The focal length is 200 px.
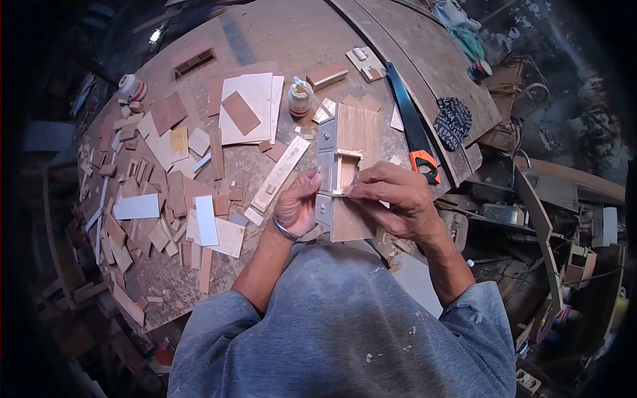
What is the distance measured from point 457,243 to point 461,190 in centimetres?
38.9

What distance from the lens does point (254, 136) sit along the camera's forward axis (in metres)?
0.61

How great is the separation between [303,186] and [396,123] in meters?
0.60

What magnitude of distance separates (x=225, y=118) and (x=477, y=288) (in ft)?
2.69

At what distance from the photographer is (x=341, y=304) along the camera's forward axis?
0.853 feet

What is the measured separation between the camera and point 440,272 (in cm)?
28.7

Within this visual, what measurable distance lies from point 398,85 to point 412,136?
0.22m

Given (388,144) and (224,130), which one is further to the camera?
(388,144)

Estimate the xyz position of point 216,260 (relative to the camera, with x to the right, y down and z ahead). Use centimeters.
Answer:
(-39.5, 19.1, 61.3)

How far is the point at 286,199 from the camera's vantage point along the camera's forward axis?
29.3 centimetres

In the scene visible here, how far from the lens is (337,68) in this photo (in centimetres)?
68.1

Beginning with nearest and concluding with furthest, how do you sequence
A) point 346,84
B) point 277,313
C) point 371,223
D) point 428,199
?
point 428,199 → point 277,313 → point 371,223 → point 346,84

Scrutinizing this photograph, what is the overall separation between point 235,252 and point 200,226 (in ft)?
0.48

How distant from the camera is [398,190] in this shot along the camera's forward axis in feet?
0.66

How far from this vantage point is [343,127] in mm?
236

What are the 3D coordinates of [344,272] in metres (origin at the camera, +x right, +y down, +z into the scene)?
(0.024, 0.112, 0.334)

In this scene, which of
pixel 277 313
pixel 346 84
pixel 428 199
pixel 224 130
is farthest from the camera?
pixel 346 84

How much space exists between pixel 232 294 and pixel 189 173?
492 millimetres

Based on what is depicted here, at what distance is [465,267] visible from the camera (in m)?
0.28

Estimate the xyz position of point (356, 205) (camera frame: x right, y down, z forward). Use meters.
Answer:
(0.034, 0.000, 0.265)

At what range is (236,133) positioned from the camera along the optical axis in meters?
0.59

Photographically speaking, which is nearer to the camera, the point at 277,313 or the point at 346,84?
the point at 277,313

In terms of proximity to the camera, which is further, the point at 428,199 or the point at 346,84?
the point at 346,84
